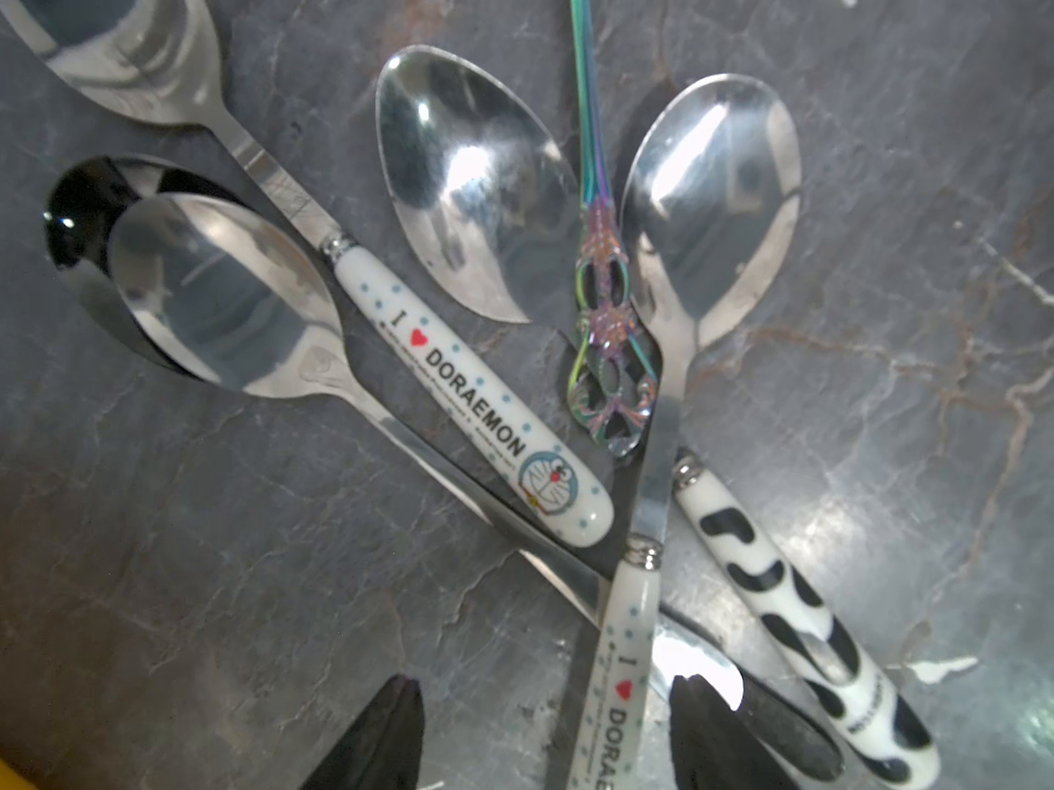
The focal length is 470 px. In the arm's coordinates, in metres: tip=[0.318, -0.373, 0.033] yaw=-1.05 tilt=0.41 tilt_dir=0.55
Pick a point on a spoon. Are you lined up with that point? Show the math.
Spoon: pixel (612, 703)
Going straight down, the gripper lands at: (546, 632)
Offset right in the picture: about 0.015 m
Offset up in the picture: about -0.008 m
Picture right, in the arm's axes = (cos(yaw), sin(yaw)) = (cos(-1.05), sin(-1.05)) = (0.498, -0.867)
Picture up, in the arm's axes = (-sin(yaw), cos(yaw)) = (0.867, 0.498)
Move = offset right * picture right + offset up * picture up = 0.015 * (0.498, -0.867) + (-0.008) * (0.867, 0.498) = (0.001, -0.017) m
Goal = tip + move = (0.318, -0.373) + (0.001, -0.017) = (0.319, -0.390) m
Distance to move = sqrt(0.001^2 + (-0.017)^2) = 0.017 m
Lined up (within 0.02 m)? 0.017 < 0.02, so yes
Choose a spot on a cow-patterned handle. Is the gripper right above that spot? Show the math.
Cow-patterned handle: pixel (803, 627)
Going straight down, the gripper lands at: (546, 632)
Offset right in the picture: about 0.057 m
Offset up in the picture: about 0.007 m
Picture right, in the arm's axes = (cos(yaw), sin(yaw)) = (cos(-1.05), sin(-1.05)) = (0.498, -0.867)
Picture up, in the arm's axes = (-sin(yaw), cos(yaw)) = (0.867, 0.498)
Move = offset right * picture right + offset up * picture up = 0.057 * (0.498, -0.867) + 0.007 * (0.867, 0.498) = (0.034, -0.046) m
Goal = tip + move = (0.318, -0.373) + (0.034, -0.046) = (0.352, -0.419) m
Distance to move = sqrt(0.034^2 + (-0.046)^2) = 0.057 m
Lined up (within 0.02 m)? 0.057 >= 0.02, so no
